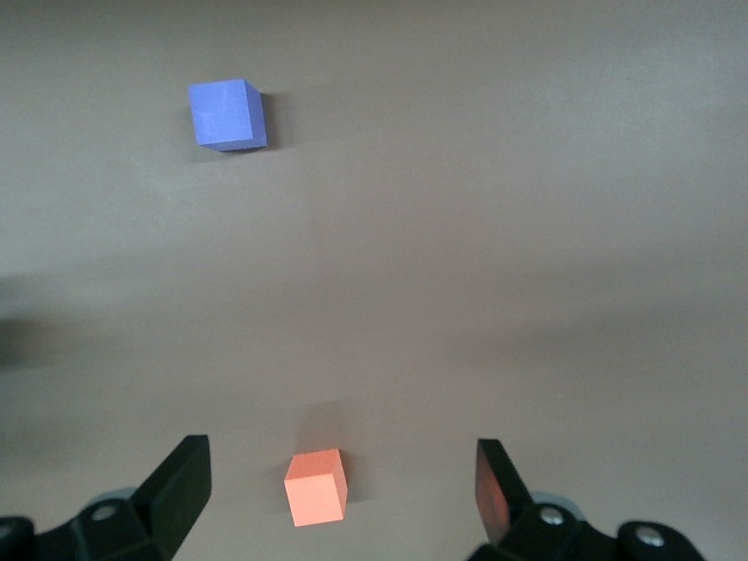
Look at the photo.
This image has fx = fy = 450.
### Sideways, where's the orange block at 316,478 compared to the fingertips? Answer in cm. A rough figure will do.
Left: 6 cm.

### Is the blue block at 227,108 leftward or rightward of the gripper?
Left.

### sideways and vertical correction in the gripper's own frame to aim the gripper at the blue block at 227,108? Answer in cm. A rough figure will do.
Left: 14 cm, then up: 20 cm.

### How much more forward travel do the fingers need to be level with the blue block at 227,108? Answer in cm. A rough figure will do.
32 cm.

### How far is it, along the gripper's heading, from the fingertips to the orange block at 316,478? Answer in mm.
351 mm.

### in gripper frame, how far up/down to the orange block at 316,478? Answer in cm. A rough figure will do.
Down: 22 cm.

